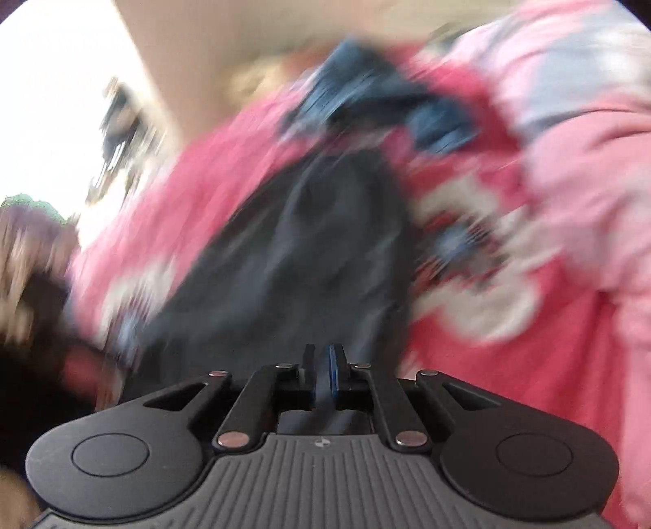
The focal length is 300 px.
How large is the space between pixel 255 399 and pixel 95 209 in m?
2.438

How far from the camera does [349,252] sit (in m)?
0.305

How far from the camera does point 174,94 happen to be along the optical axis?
1268mm

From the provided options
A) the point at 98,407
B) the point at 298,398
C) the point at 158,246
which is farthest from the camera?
the point at 158,246

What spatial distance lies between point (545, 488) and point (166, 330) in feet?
1.154

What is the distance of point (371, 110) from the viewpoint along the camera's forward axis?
47.0 centimetres

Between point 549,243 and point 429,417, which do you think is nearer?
point 429,417

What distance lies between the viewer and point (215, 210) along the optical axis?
47.0cm

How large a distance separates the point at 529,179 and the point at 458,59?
55.3 centimetres

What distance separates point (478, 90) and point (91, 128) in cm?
215.8

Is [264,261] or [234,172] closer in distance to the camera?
[264,261]

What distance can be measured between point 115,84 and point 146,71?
38.9 centimetres

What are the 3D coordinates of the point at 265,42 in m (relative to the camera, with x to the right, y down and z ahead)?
(-0.361, -1.437, 1.390)

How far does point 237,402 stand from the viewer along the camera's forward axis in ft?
0.240

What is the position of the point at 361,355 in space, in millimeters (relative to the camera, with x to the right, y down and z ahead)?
(28, 57, 232)

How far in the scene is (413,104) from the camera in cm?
42.9

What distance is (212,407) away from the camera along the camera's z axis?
7.0cm

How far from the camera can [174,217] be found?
0.498 metres

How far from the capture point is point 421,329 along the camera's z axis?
247 mm

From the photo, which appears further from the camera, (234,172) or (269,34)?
(269,34)

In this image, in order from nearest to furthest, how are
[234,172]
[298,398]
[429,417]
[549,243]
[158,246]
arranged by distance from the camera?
[429,417], [298,398], [549,243], [158,246], [234,172]

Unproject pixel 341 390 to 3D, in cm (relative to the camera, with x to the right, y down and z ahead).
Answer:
(0.5, 3.5, 9.3)

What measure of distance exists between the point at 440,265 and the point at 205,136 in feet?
2.402
